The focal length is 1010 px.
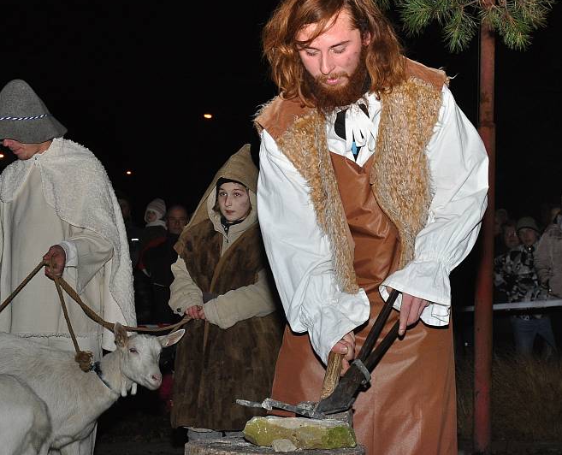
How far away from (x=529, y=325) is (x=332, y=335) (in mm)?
8696

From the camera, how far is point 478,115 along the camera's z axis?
322 inches

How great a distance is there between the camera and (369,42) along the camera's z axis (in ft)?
11.5

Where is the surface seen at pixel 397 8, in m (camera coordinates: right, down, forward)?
(0.89, -1.67, 7.71)

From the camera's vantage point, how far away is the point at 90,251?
6096 millimetres

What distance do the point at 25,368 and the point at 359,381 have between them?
3346 mm

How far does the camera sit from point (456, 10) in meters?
5.84

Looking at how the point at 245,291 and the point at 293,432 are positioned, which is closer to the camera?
the point at 293,432

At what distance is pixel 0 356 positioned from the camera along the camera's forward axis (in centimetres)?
598

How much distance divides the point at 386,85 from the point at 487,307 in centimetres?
511

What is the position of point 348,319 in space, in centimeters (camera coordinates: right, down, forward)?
(22, 30, 330)

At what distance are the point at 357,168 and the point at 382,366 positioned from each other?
0.69 m

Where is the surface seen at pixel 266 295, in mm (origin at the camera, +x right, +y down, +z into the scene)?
(-98, 457, 6760)

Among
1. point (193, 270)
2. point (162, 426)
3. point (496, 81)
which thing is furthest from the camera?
point (496, 81)

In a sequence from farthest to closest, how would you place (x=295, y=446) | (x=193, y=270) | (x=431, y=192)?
(x=193, y=270), (x=431, y=192), (x=295, y=446)

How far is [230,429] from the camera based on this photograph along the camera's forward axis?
6685 millimetres

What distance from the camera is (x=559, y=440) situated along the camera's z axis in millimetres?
9142

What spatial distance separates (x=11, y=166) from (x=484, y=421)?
449 cm

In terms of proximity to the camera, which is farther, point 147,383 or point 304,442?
point 147,383

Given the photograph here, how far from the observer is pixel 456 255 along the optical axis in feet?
10.9

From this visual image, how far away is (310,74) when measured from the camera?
3583 millimetres

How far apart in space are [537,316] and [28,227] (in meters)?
6.93

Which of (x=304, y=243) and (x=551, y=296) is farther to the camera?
(x=551, y=296)
